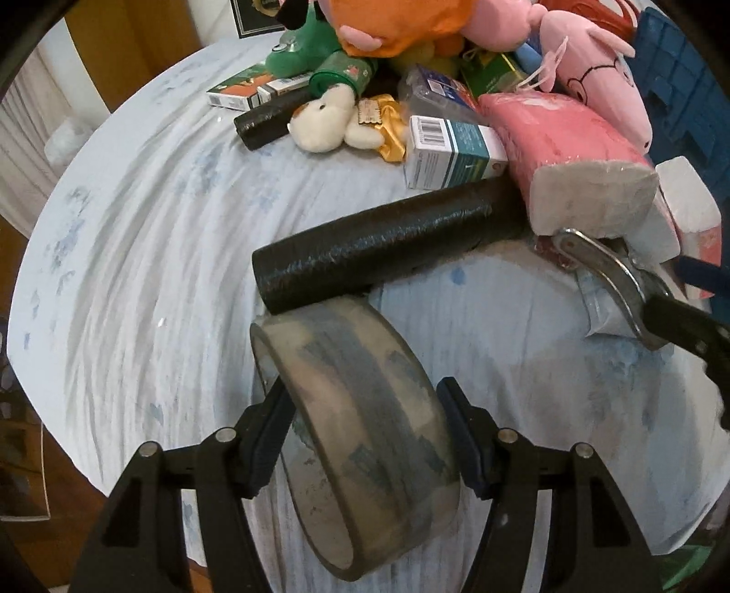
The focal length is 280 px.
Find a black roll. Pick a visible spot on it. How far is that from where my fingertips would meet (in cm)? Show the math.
Where the fingertips would meet: pixel (363, 382), depth ≈ 13.1 cm
Black roll: pixel (343, 256), depth ≈ 11.9 cm
Ahead = object depth - fingertip depth = 11.9 - 13.1 = -1.2 cm
Right of the fingertips ≈ -0.9 cm
Down from the fingertips ≈ -5.8 cm
Straight-line distance = √(ahead² + right² + down²) = √((-1.2)² + (-0.9)² + (-5.8)²) = 6.0 cm
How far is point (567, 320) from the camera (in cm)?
13.1
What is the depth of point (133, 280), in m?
0.141
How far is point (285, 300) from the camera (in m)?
0.116
